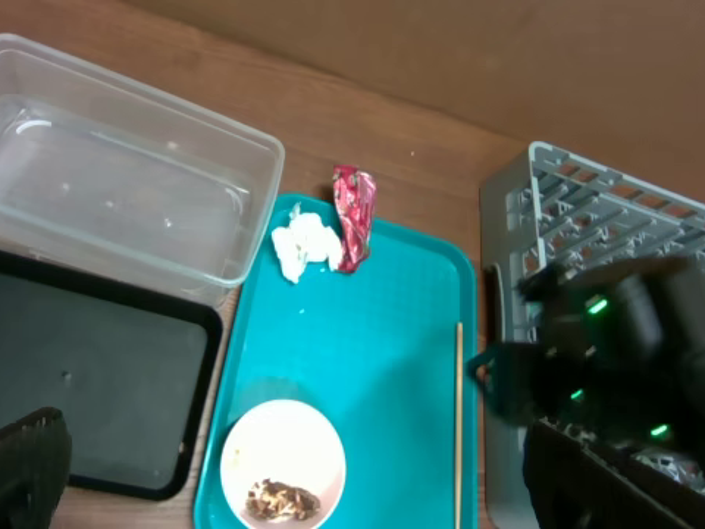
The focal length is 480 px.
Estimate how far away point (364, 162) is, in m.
0.686
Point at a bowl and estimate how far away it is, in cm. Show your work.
Location: (284, 447)
Edges: (221, 464), (345, 464)
Size in pixels = 345 - 221 = 124 px
True size ≈ 12.2 cm
Distance = focal length × true size / size in pixels = 480 × 12.2 / 124 = 47.2 cm
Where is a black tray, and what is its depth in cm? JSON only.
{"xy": [25, 335], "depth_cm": 45.9}
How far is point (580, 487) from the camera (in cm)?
7.8
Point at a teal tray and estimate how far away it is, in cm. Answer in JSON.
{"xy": [342, 340], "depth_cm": 56.3}
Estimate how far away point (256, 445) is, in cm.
47.4
